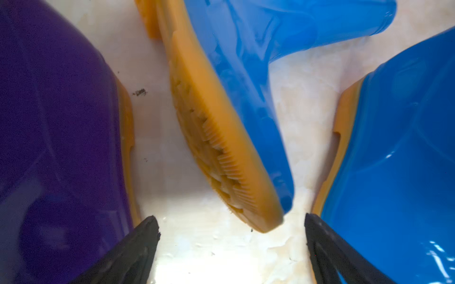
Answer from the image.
If the image were wrongly displayed as its mirror image, which way would one look from the upright blue boot at pixel (x=399, y=157) to find the purple boot at pixel (x=56, y=138), left or right?
=> right
If this photo were rotated 90 degrees clockwise, would the upright blue boot at pixel (x=399, y=157) be above or below the purple boot at pixel (x=56, y=138)?
=> below
